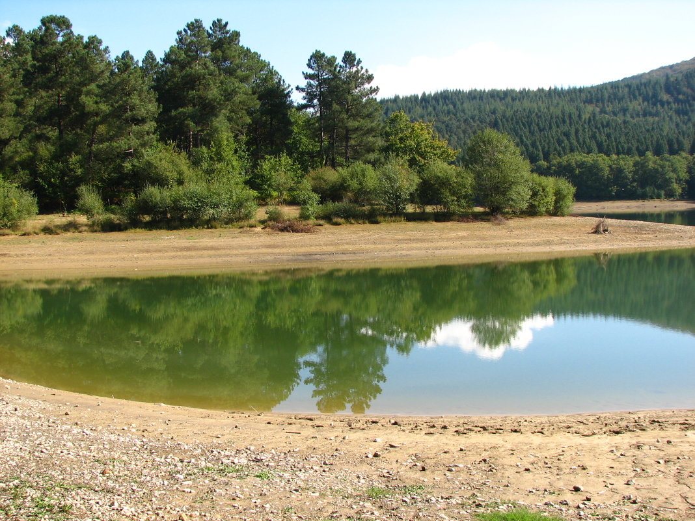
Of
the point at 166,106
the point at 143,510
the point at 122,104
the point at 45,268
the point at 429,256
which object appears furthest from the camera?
the point at 166,106

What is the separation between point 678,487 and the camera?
5.88m

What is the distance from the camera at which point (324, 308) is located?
1986 centimetres

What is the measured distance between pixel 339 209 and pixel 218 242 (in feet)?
34.6

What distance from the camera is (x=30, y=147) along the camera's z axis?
1640 inches

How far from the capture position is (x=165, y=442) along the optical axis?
7270 millimetres

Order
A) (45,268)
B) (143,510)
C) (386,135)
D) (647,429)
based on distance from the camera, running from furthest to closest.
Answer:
(386,135) → (45,268) → (647,429) → (143,510)

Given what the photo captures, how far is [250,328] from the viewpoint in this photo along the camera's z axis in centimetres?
1672

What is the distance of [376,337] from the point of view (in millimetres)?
15500

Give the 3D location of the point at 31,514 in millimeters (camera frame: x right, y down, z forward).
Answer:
(-2827, 2271, 4965)

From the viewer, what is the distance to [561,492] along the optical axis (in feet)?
19.0

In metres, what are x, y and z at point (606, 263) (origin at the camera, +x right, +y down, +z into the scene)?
(14.68, 0.18, 31.48)

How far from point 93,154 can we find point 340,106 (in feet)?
67.2

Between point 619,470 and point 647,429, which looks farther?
point 647,429

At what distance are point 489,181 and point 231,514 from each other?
41701mm

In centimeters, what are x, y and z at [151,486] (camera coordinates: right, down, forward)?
(-203, 234, 573)

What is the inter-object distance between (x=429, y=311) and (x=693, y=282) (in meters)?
14.0

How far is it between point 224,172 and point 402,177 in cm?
1349

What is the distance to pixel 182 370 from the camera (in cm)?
1243

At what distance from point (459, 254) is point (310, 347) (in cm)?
2184

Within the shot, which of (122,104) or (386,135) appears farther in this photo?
(386,135)

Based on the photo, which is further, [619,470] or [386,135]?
[386,135]

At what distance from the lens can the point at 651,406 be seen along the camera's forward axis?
31.9ft
